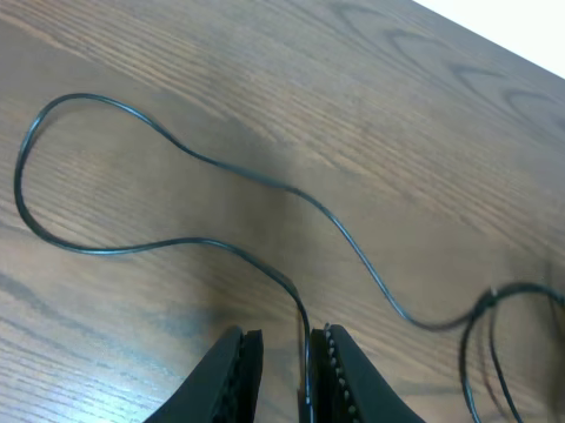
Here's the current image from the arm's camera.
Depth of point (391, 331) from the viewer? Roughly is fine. 39 centimeters from the camera.
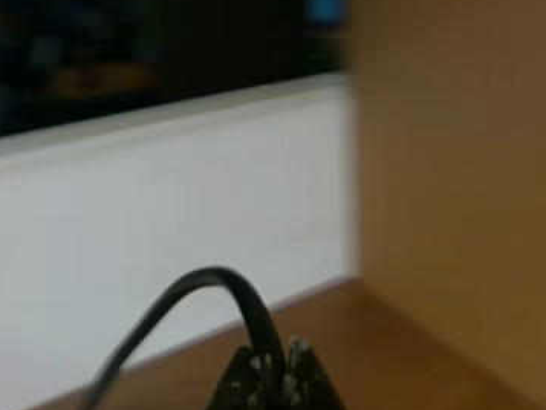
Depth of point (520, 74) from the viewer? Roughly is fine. 56 centimeters from the camera.
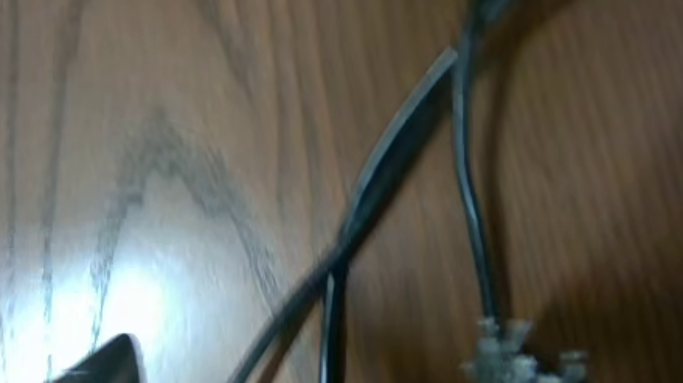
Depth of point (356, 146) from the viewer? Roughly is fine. 16 centimeters from the camera.
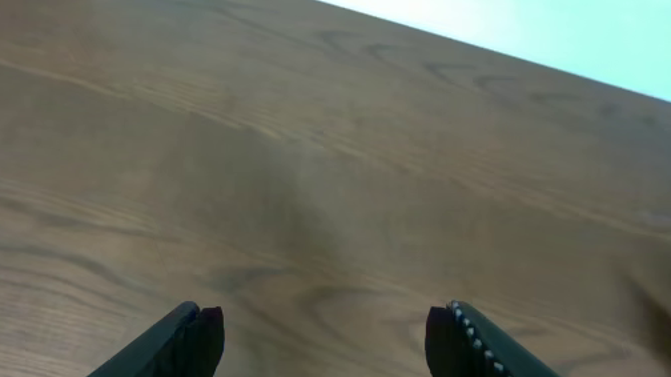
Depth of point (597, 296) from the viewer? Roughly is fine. 57 centimeters from the camera.
